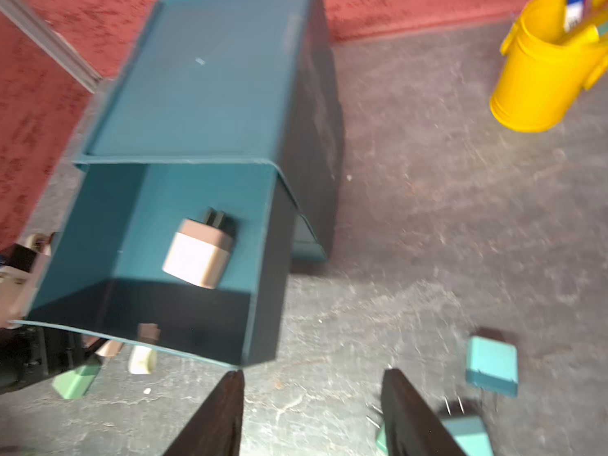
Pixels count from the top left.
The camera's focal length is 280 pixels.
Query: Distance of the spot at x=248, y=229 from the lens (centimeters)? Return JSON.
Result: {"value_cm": 24.7}
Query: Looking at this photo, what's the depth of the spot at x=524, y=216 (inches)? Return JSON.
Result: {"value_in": 13.3}
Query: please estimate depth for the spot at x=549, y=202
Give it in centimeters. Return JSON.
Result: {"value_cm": 33.6}
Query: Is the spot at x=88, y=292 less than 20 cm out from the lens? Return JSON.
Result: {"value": false}
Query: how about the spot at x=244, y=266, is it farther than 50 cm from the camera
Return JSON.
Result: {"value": false}
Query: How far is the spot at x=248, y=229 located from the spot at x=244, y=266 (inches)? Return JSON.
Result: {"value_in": 1.2}
